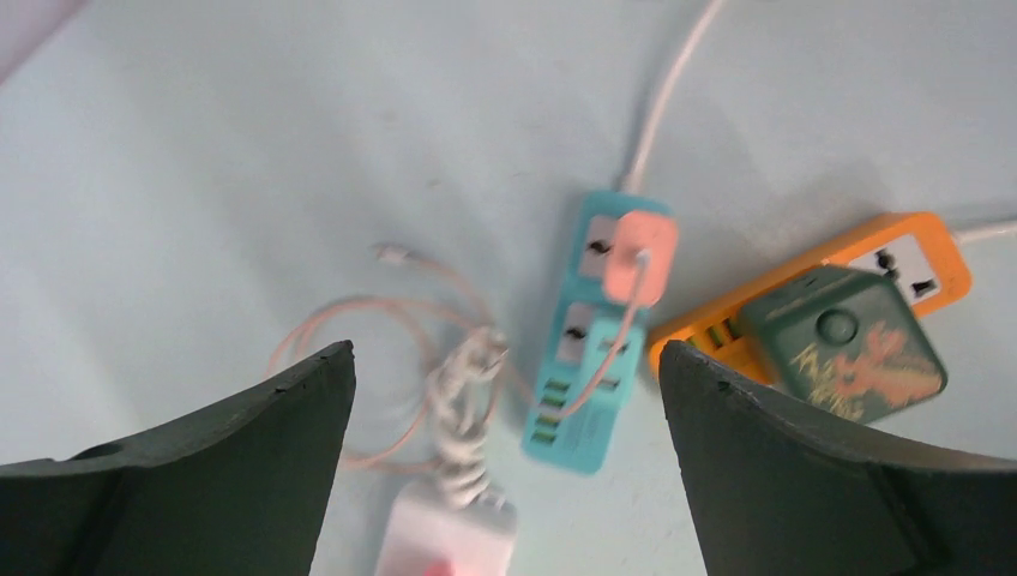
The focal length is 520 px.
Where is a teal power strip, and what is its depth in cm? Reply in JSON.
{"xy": [566, 443], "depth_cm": 29.5}
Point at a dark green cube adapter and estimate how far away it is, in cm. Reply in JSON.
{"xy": [831, 324], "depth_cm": 20.8}
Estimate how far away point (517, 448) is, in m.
0.331
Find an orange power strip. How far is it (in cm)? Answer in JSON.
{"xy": [902, 245], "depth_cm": 25.6}
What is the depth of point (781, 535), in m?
0.083
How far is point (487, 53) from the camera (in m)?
0.313
